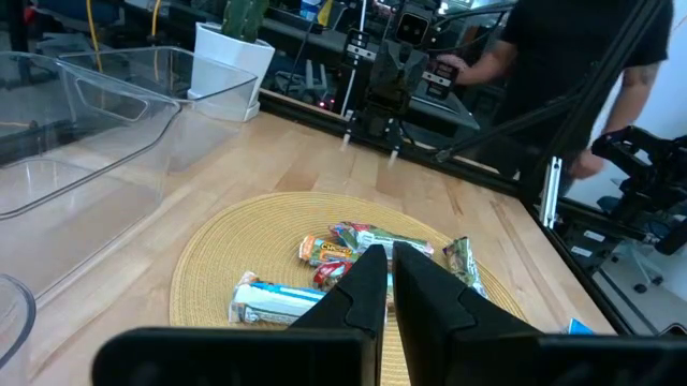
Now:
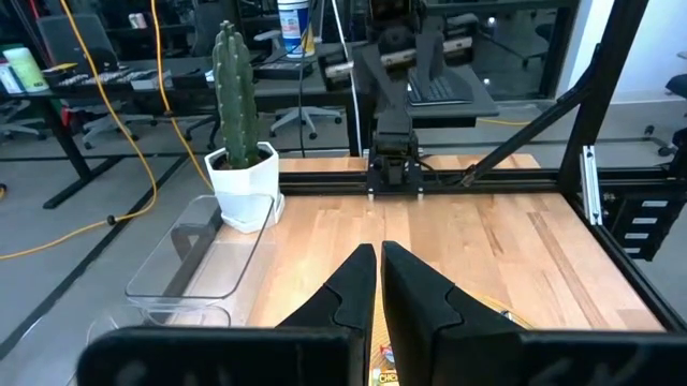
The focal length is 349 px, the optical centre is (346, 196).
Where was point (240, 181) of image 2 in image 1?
[228, 51]
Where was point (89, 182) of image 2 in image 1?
[25, 86]
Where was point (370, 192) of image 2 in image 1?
[348, 132]
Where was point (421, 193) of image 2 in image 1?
[396, 151]
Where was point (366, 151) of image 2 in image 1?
[350, 111]
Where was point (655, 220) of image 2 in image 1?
[590, 253]
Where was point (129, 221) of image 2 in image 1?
hidden
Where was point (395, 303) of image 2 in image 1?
on the gripper
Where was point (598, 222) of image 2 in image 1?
[549, 226]
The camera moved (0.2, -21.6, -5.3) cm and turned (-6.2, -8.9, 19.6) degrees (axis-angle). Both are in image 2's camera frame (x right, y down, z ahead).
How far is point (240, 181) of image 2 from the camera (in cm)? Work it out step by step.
Same point in image 1: (228, 51)
Lens distortion: small
Corrected for the turn = (228, 51) rotated by (6.2, 8.9, -19.6) degrees = (234, 54)
Parallax in y = 54 - 181 = -127 px
Pixels from centre = 54 - 196 = -142 px
Depth = (focal length * move down - pixels from centre * move ahead) / parallax = (349 * (-21.6) - (-142) * (-5.3)) / (-127) = (-7538.4 - 752.6) / (-127) = -8291 / (-127) = 65.3 cm
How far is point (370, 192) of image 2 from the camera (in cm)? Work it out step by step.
Same point in image 1: (348, 132)
Lens distortion: small
Corrected for the turn = (348, 132) rotated by (6.2, 8.9, -19.6) degrees = (373, 86)
Parallax in y = 86 - 192 = -106 px
Pixels from centre = 86 - 196 = -110 px
Depth = (focal length * move down - pixels from centre * move ahead) / parallax = (349 * (-21.6) - (-110) * (-5.3)) / (-106) = (-7538.4 - 583) / (-106) = -8121.4 / (-106) = 76.6 cm
